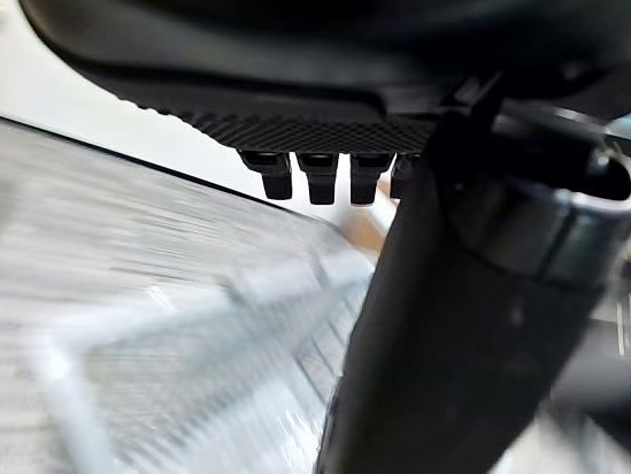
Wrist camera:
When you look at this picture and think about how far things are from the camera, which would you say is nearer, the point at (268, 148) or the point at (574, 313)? point at (574, 313)
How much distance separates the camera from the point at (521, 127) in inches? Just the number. 2
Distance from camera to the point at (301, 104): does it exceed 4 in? no
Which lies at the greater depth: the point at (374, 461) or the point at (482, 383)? point at (374, 461)
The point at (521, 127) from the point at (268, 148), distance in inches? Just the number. 3
